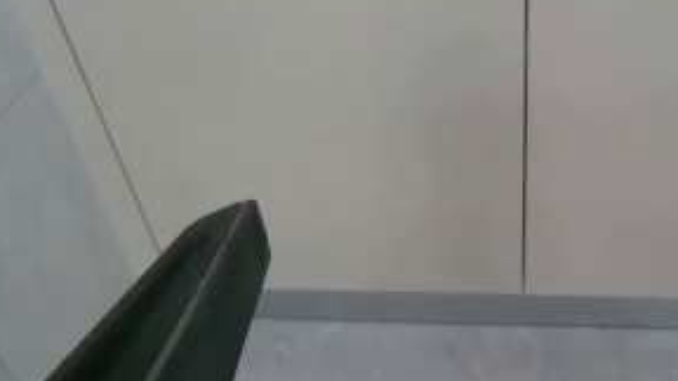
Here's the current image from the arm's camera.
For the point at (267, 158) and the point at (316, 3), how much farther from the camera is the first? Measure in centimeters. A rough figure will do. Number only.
12
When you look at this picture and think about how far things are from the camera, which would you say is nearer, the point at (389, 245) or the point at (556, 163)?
point at (556, 163)
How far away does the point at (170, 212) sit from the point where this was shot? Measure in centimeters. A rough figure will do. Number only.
86
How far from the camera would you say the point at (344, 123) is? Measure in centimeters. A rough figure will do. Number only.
74
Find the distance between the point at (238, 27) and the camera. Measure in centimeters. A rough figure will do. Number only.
70
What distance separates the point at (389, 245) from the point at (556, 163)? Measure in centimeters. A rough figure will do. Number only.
21
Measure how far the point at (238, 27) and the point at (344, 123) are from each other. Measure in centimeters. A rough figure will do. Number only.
13
